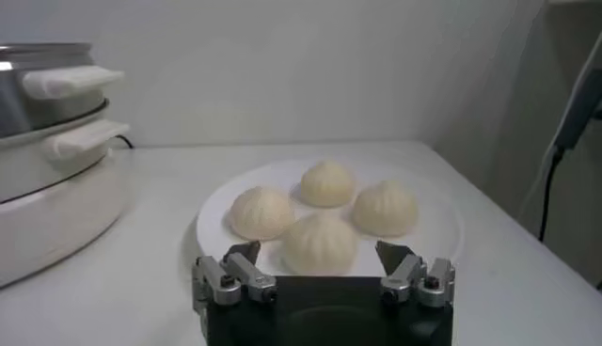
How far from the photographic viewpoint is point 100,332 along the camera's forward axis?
283 millimetres

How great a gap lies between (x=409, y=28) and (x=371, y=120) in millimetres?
184

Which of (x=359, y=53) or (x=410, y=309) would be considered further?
(x=359, y=53)

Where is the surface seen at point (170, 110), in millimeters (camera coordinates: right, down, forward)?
(-274, -131, 629)

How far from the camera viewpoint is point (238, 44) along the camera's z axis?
580 millimetres

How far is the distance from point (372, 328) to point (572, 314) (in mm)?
305

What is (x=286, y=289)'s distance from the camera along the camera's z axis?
15.3 cm

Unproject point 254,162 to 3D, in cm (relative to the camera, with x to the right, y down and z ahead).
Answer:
(-9.9, -2.4, 61.3)

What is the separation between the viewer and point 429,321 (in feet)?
0.44

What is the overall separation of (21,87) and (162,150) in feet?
1.31

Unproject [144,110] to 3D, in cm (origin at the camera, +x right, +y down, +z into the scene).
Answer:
(-32.9, -13.1, 62.9)

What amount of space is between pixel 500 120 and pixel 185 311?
0.68 m

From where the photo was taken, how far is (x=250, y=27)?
569 millimetres

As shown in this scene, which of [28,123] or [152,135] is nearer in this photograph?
[28,123]

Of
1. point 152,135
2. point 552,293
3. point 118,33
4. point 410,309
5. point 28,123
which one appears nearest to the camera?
point 410,309

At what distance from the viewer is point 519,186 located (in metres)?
0.70

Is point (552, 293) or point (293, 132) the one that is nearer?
point (552, 293)

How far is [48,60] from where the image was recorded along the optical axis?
302 millimetres

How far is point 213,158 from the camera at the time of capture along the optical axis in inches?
25.64

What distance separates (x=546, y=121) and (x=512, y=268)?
1.460 ft

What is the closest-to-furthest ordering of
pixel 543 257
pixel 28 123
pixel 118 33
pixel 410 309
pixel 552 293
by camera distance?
pixel 410 309
pixel 28 123
pixel 552 293
pixel 543 257
pixel 118 33

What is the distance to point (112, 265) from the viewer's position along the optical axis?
36.6cm

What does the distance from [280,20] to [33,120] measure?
1.374 feet
